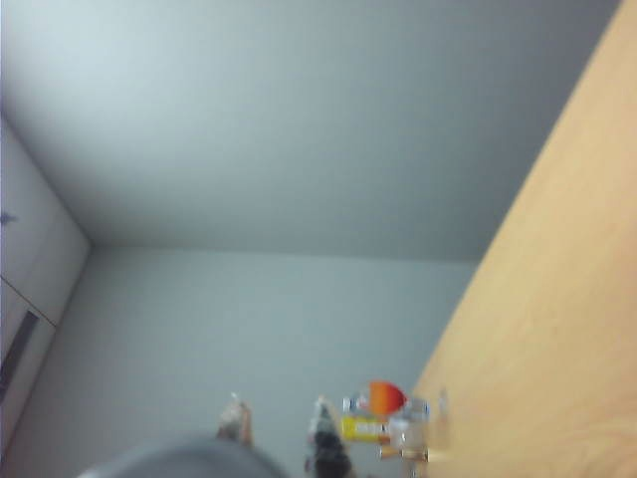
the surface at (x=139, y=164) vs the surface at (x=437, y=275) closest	the surface at (x=139, y=164)
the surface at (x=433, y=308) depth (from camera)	2.6 meters
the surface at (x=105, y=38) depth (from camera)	1.5 meters
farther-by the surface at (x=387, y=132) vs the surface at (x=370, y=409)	0.8 meters
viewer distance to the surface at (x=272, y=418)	2.2 meters
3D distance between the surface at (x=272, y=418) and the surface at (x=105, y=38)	1.8 meters
